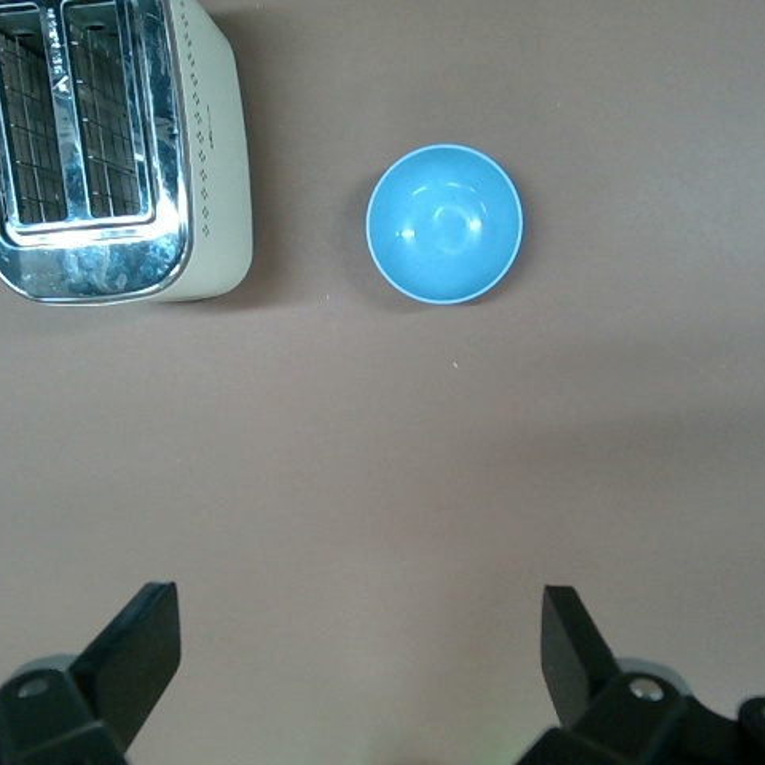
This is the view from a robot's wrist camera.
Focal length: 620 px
**Question:** Judging by the image, how wide do you think the blue bowl is, in cm?
**Answer:** 13.6 centimetres

**Question:** What's the distance from my viewpoint to the blue bowl, in cm?
**Answer:** 56.8 centimetres

